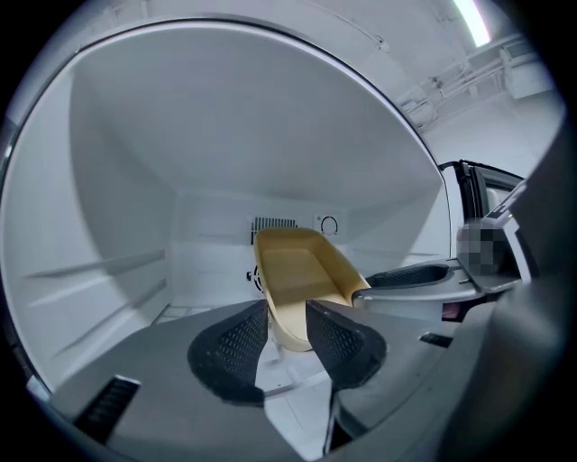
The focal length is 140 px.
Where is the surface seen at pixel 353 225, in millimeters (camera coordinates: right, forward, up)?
(146, 290, 13)

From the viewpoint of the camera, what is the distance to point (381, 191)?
178mm

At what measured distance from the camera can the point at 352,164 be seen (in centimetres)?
12.1

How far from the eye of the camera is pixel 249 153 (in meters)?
0.108

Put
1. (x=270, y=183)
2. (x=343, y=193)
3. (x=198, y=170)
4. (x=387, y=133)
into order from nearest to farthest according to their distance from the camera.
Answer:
(x=387, y=133) < (x=198, y=170) < (x=270, y=183) < (x=343, y=193)

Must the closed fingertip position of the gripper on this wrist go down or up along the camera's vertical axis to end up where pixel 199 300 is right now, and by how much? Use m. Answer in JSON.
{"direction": "down", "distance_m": 0.059}

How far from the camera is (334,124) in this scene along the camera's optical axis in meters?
0.074

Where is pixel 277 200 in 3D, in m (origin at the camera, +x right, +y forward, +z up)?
(-0.022, 0.241, 0.055)

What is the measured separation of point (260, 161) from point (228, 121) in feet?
0.172

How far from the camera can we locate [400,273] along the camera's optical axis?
123mm

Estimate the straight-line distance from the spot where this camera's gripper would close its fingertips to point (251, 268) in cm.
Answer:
13.2

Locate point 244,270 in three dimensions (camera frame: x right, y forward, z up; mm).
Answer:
(-74, 216, -66)

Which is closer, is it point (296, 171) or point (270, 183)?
point (296, 171)

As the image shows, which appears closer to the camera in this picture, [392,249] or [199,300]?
[199,300]

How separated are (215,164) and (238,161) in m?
0.024

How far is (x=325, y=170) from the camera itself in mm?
137

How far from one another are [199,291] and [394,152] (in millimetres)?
302

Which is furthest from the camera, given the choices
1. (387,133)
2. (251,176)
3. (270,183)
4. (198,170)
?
(270,183)

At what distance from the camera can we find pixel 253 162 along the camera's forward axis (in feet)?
0.402

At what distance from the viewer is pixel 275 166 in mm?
131

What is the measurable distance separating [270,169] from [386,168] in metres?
0.124

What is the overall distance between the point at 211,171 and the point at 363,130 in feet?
0.483

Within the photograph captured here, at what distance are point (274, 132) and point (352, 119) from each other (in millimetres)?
54

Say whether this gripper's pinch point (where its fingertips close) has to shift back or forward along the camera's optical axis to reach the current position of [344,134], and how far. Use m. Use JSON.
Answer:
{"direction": "back", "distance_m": 0.027}

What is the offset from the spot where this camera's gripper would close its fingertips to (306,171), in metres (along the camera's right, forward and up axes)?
(0.012, 0.032, 0.119)

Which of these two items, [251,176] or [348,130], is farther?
[251,176]

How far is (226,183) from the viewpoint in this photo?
0.163 metres
